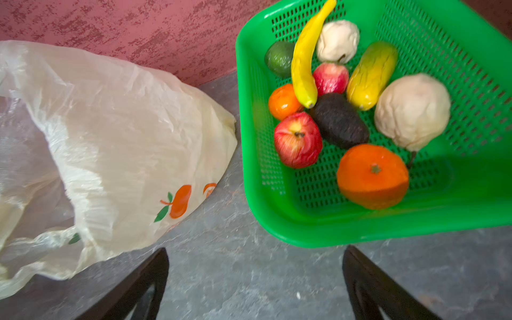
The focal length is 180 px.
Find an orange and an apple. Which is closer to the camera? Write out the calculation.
Orange: pixel (372, 175), depth ≈ 19.5 cm
Apple: pixel (297, 138), depth ≈ 22.8 cm
Comparison: 19.5 < 22.8
Closer to the camera: orange
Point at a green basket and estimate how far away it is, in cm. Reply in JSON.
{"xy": [448, 44], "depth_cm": 20.0}
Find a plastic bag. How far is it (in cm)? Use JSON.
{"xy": [111, 134], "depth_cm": 17.3}
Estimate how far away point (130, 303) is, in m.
0.069
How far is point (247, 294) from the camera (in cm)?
23.9
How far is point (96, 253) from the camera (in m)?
0.151
